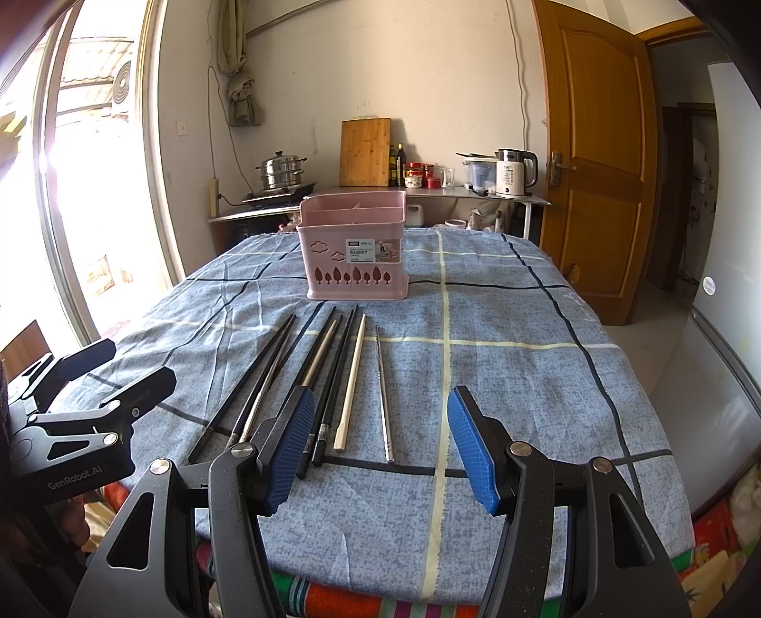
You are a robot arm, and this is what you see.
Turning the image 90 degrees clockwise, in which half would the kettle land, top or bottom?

bottom

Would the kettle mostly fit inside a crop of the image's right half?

yes

